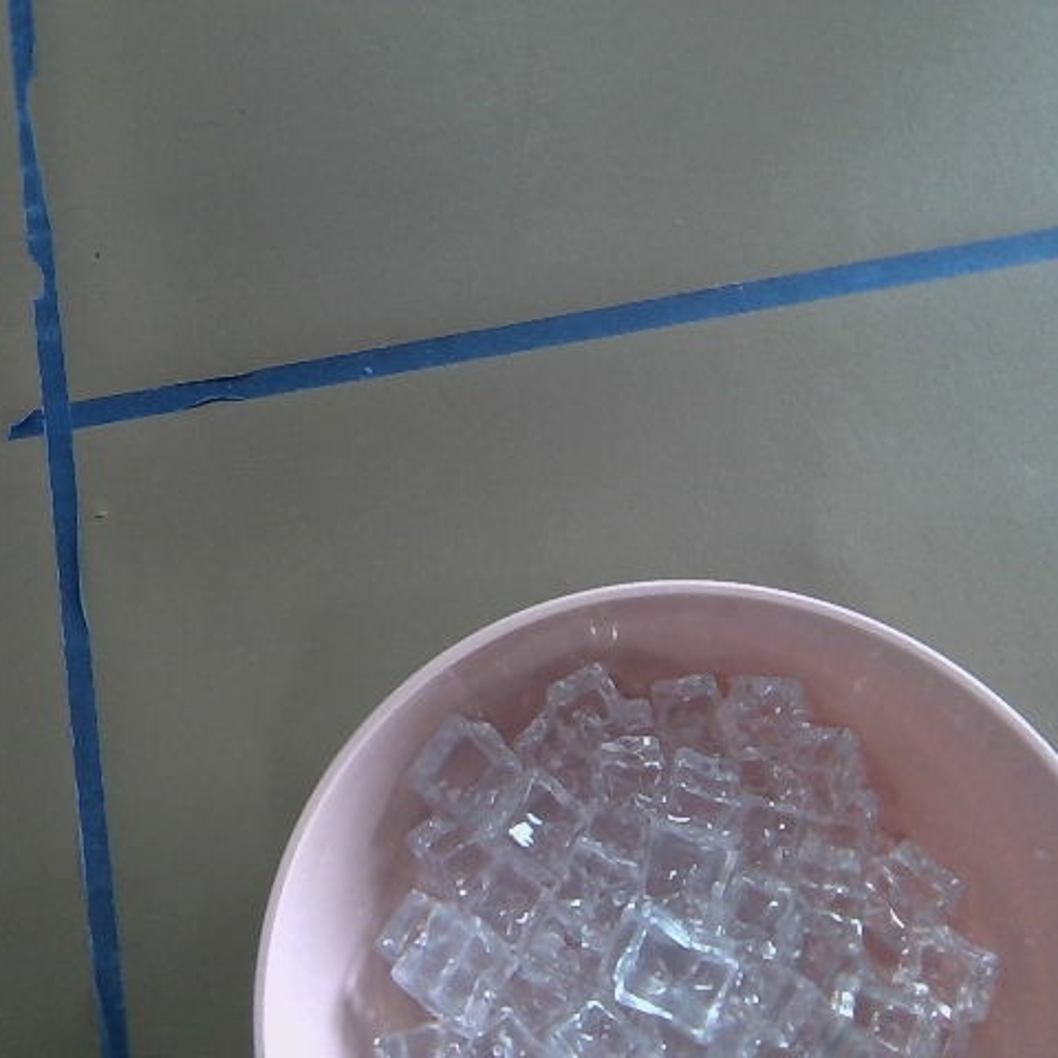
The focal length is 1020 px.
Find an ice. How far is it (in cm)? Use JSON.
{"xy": [677, 975], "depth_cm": 27.8}
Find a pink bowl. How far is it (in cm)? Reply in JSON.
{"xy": [970, 781], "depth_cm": 25.5}
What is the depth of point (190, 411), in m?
0.365
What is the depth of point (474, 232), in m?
0.360
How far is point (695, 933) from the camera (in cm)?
28.1
